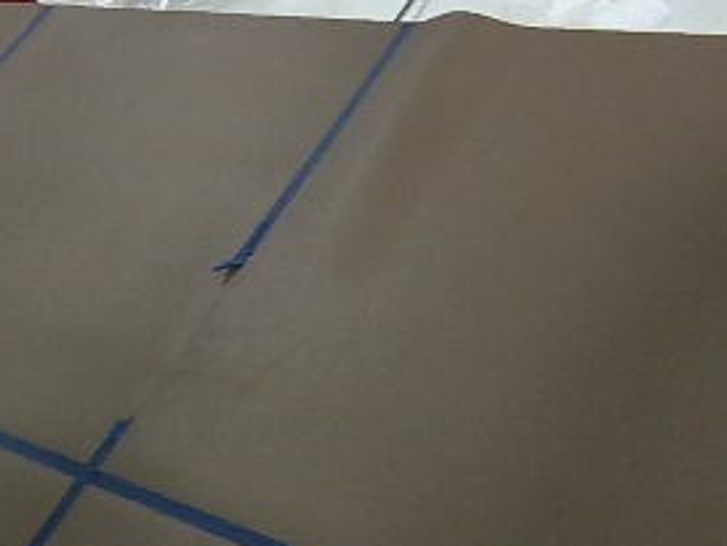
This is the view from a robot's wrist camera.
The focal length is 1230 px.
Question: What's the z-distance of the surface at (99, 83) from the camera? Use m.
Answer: 0.99

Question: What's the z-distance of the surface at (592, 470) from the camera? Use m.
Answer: 0.59

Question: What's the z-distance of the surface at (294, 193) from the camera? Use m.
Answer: 0.80

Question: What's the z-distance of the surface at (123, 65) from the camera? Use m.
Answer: 0.99

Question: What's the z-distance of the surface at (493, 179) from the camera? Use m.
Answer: 0.74

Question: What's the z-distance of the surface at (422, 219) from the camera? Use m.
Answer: 0.74

